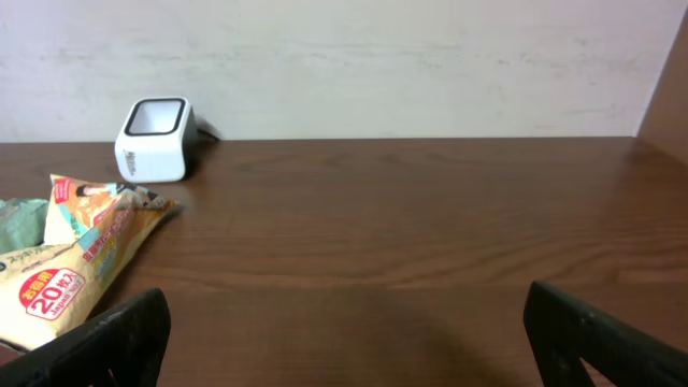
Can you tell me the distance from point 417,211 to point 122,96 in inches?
20.19

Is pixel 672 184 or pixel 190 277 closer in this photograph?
pixel 190 277

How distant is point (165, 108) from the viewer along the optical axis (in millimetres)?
512

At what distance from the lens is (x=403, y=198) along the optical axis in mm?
448

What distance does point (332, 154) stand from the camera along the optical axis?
0.564 m

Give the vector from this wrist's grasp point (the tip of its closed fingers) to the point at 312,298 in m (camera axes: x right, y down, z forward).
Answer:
(-0.025, 0.059, 0.214)

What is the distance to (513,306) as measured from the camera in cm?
29.9

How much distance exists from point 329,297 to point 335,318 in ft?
0.078

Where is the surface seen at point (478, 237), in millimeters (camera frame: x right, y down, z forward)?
(151, 49, 380)

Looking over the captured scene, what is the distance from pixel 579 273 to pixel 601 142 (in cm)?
38.6

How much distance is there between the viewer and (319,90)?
22.63 inches

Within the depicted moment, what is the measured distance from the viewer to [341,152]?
0.568 m

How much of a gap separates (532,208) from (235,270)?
0.356 metres

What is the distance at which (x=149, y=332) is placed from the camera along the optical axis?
0.083m

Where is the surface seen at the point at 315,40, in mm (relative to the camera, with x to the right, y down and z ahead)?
(-39, -234, 536)

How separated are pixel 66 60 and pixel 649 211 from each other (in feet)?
2.793

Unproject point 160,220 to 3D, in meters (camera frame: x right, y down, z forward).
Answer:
(-0.213, 0.034, 0.411)

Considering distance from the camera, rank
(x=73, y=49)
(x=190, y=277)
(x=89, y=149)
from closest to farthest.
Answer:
1. (x=190, y=277)
2. (x=73, y=49)
3. (x=89, y=149)

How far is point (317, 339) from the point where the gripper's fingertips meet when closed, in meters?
0.197

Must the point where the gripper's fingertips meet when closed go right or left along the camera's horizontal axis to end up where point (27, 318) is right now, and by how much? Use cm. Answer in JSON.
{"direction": "left", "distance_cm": 21.8}

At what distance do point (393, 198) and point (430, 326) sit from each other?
194 mm

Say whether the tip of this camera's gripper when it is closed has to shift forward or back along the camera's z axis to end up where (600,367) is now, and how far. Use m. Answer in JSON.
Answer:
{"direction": "back", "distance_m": 0.026}

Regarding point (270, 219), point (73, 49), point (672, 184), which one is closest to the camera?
point (270, 219)

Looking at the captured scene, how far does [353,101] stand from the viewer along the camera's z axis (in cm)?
58.5

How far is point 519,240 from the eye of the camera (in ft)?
1.235

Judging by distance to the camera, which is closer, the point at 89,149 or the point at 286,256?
the point at 286,256

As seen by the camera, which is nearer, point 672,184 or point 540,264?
point 540,264
